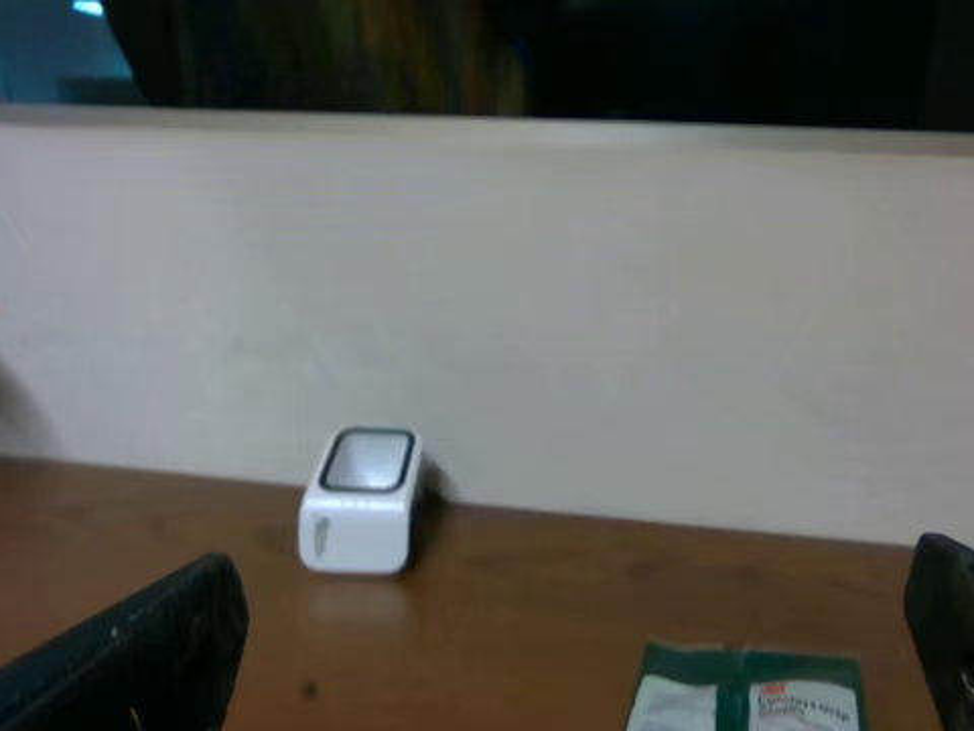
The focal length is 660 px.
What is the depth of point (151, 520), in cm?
61.1
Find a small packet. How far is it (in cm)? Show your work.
Location: (711, 689)
Opposite edges: (638, 687), (861, 687)
Size in pixels = 861 − 638 = 223 px
Physical size ≈ 13.5 cm
Distance from the camera = focal length × physical size / size in pixels = 660 × 13.5 / 223 = 40.0 cm
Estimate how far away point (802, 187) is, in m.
0.56
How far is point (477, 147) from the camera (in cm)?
58.4
